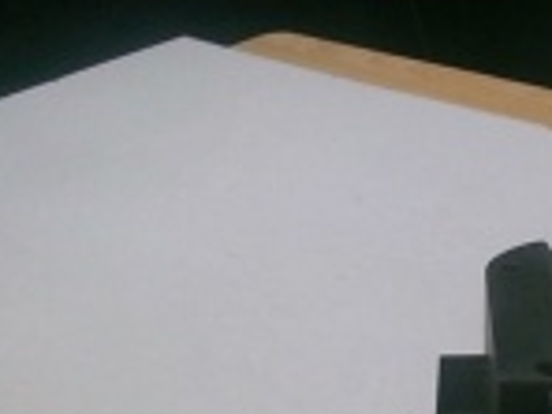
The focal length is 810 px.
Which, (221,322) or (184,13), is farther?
(184,13)

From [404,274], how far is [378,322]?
0.130 ft

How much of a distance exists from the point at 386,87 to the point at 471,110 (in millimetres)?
102

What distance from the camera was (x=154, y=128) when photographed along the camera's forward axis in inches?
24.11

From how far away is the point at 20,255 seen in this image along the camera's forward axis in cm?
47.0

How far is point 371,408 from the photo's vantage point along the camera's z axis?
308 mm

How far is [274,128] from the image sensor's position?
0.58 metres

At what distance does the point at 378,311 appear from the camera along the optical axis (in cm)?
36.4

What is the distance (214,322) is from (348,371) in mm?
76

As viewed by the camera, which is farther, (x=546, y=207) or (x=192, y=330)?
(x=546, y=207)

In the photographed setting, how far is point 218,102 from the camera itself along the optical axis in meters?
0.64

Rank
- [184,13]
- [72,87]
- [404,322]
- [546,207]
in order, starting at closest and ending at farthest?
[404,322], [546,207], [72,87], [184,13]

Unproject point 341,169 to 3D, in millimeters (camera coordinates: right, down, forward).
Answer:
(41, -23, 504)

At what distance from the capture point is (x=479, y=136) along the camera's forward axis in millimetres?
517

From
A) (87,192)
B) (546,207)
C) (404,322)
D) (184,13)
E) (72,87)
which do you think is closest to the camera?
(404,322)

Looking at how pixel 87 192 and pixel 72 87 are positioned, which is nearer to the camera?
pixel 87 192

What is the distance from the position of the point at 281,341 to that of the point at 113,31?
2.284ft

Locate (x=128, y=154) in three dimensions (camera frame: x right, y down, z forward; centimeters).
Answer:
(-9.2, -3.3, 57.2)

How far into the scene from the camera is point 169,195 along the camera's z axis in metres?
0.51

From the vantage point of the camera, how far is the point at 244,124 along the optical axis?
23.38 inches

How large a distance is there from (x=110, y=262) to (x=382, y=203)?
0.478 feet

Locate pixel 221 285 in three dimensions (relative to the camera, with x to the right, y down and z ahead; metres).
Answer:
(-0.024, 0.038, 0.407)

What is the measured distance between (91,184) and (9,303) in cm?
12.8
